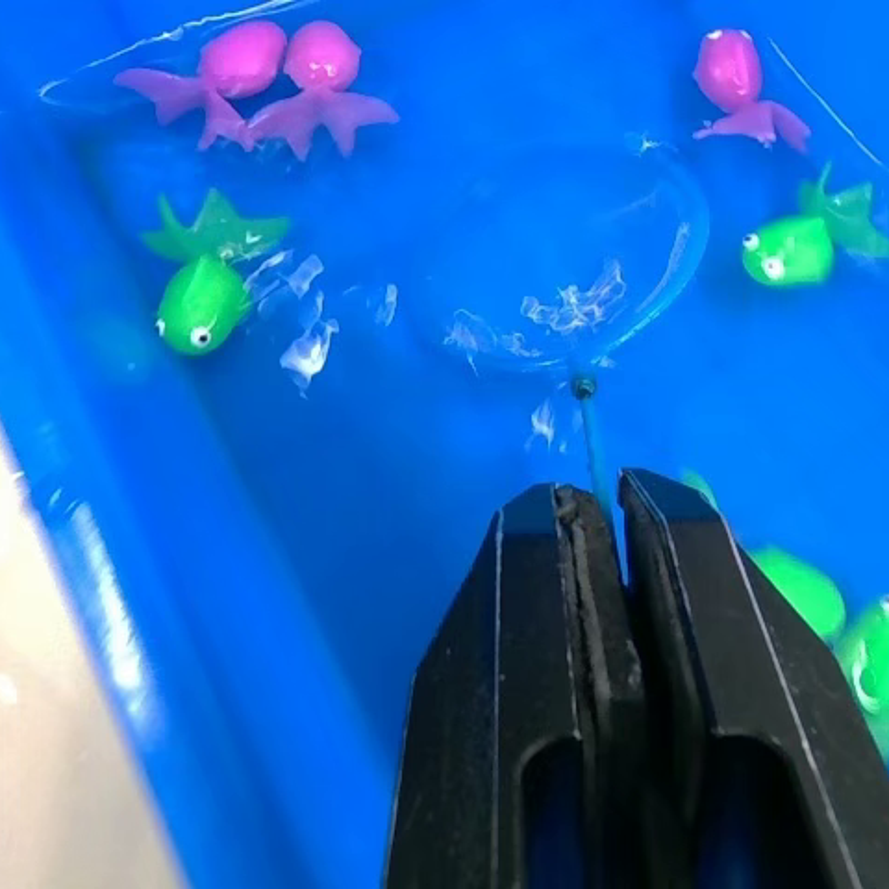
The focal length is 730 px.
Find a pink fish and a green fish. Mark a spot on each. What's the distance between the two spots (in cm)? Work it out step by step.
Pink fish: at (321, 65), depth ≈ 17.8 cm
Green fish: at (791, 250), depth ≈ 16.8 cm
Offset across the image ≈ 12.3 cm
Depth offset = 17.8 - 16.8 = 1.0 cm
Distance = sqrt(offset across the image^2 + depth offset^2) = sqrt(12.3^2 + 1.0^2) = 12.3 cm
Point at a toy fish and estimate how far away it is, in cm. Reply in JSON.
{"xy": [239, 63], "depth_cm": 17.6}
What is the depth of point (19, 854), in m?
0.139
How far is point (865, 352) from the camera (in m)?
0.175
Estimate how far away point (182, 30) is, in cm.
17.9
